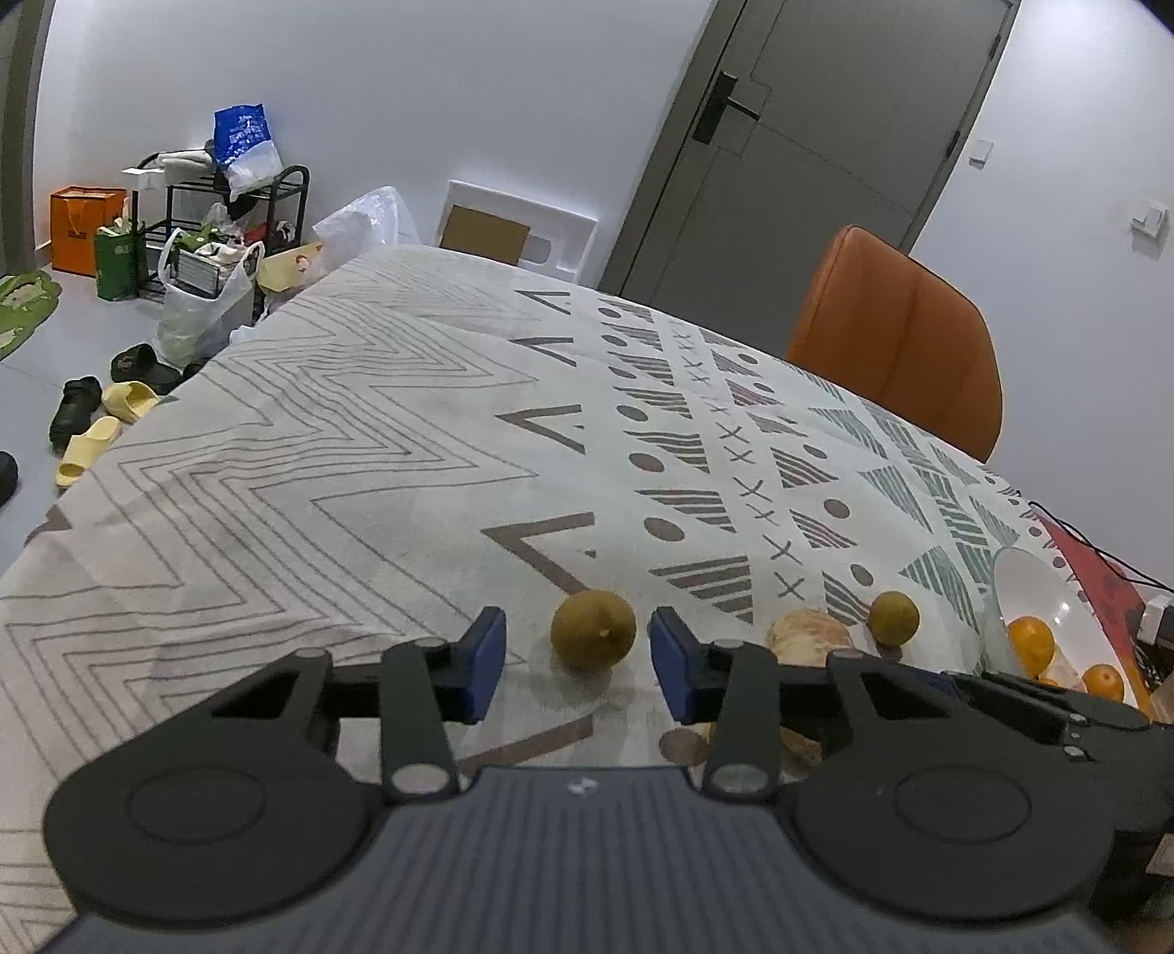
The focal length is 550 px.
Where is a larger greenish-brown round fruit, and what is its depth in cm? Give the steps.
Location: (593, 627)
Edge pixels: (551, 630), (635, 630)
Size in the image = 635 - 551 = 84 px
Physical size ~ 2.7 cm
Depth = focal length * physical size / size in the image = 550 * 2.7 / 84 = 17.7 cm
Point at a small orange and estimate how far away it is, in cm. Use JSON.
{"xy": [1033, 641], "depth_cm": 22.5}
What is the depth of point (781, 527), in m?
0.267
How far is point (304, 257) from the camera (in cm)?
135.9
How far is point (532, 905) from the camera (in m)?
0.040
